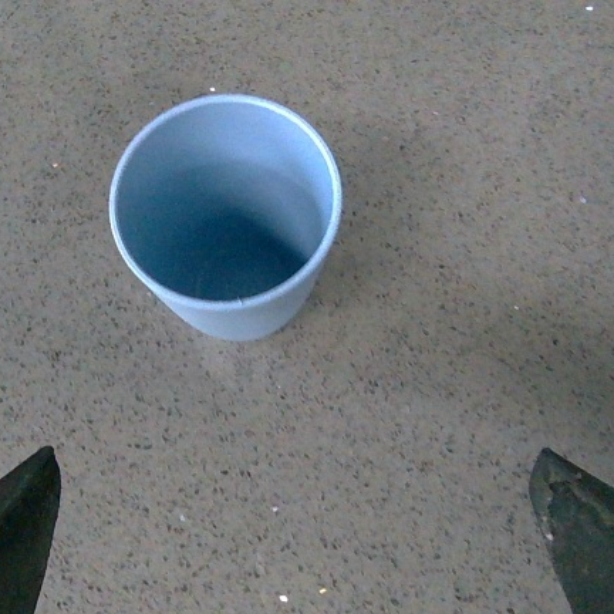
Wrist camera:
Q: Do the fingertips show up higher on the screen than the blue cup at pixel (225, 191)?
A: no
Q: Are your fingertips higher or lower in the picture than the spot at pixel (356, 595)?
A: higher
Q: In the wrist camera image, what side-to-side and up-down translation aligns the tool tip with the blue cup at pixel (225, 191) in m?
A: 0.013 to the left / 0.006 up
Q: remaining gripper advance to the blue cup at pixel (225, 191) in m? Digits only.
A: 0.168
